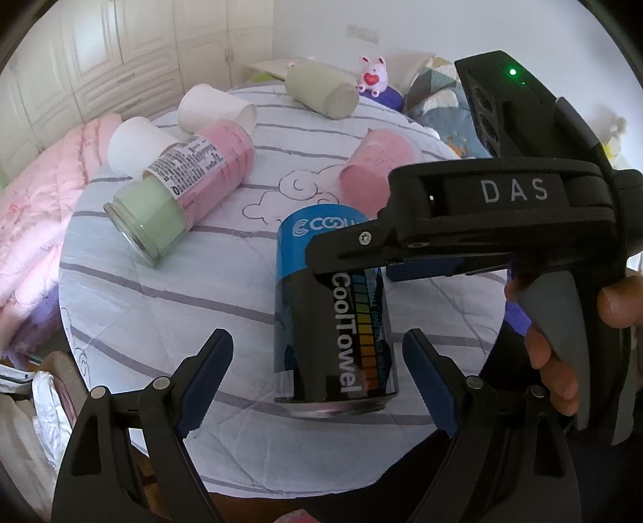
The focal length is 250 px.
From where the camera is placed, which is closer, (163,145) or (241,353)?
(241,353)

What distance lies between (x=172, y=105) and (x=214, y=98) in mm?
1752

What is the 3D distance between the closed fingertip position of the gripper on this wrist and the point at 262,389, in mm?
53

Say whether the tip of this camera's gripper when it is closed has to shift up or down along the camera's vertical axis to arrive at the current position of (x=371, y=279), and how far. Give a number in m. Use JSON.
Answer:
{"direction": "up", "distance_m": 0.027}

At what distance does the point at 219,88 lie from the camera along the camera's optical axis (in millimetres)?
1478

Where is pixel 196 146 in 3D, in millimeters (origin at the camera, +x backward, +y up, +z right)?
(-163, 93, -94)

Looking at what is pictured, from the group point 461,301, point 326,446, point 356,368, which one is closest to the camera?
point 356,368

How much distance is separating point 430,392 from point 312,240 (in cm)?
8.3

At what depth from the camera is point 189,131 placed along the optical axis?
0.255 m

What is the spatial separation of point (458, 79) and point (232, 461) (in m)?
1.128

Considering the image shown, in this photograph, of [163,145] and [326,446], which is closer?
[326,446]

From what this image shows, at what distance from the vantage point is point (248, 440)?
11.7cm

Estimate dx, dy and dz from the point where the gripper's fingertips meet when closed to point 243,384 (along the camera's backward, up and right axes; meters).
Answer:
(-0.005, -0.039, -0.045)

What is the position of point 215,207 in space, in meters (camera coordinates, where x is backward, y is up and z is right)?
(-0.211, 0.052, -0.093)

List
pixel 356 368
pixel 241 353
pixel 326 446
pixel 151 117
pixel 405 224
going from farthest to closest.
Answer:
pixel 151 117 → pixel 241 353 → pixel 326 446 → pixel 356 368 → pixel 405 224

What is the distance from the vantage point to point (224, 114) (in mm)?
229

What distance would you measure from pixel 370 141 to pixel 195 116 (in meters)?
0.205

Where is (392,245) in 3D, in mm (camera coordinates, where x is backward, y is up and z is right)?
(-83, 7, 26)

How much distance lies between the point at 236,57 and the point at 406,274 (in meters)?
2.092

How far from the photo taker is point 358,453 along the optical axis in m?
0.118

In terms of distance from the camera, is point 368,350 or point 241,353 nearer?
point 368,350

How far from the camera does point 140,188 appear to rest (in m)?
0.138

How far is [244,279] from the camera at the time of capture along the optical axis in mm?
174

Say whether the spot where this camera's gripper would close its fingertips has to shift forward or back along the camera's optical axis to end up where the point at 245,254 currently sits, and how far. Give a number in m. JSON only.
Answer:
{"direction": "forward", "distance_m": 0.055}

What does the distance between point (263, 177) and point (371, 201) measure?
0.365 feet

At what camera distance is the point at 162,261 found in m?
0.176

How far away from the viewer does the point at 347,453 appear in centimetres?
11.8
